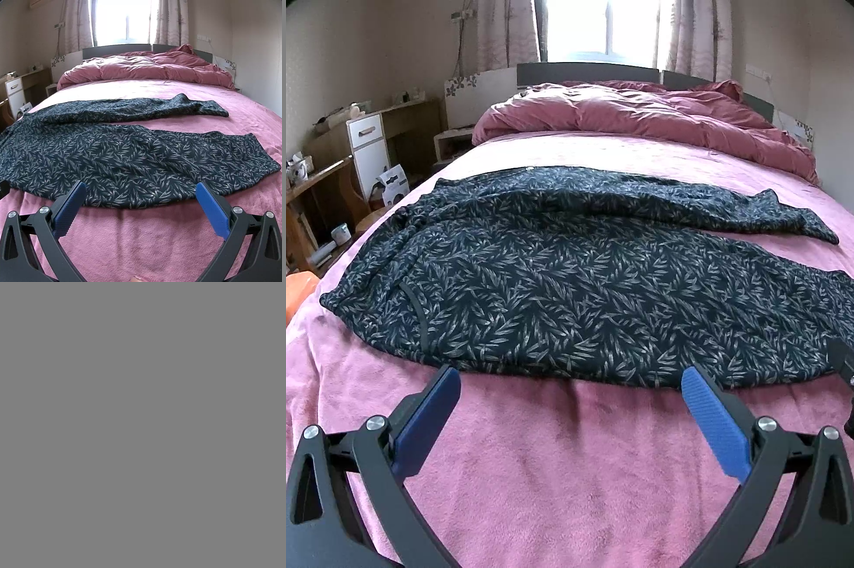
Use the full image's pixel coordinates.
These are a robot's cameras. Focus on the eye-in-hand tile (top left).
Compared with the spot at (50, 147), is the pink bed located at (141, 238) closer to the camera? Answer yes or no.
yes
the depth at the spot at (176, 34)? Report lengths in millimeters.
I'd estimate 1403 millimeters.
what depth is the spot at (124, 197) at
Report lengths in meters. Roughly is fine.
Approximately 0.17 meters.
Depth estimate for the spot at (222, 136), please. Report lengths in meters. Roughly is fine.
About 0.26 meters.
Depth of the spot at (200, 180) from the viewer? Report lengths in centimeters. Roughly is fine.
Around 19 centimeters.
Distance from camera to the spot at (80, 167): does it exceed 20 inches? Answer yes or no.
no
